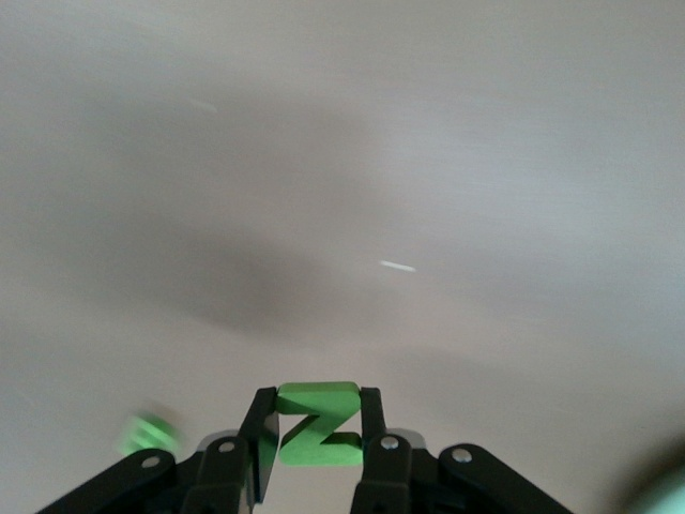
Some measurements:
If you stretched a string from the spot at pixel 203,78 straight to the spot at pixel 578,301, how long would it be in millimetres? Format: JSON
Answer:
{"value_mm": 237}
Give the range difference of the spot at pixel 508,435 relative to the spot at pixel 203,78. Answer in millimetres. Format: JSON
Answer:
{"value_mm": 52}
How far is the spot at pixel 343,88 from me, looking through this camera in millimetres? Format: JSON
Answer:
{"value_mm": 208}
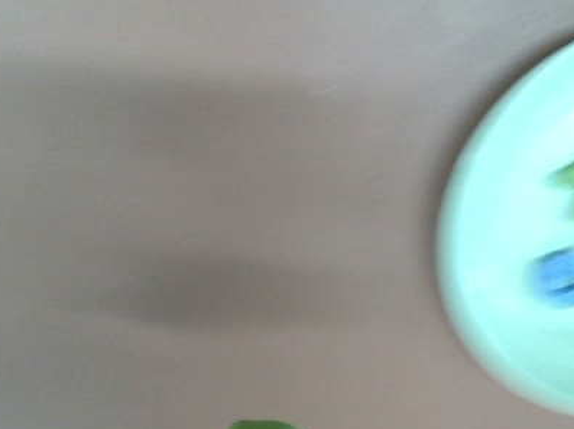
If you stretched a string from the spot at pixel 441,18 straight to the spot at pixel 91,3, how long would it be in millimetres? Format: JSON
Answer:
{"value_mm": 164}
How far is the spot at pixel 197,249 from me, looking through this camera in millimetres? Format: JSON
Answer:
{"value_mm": 302}
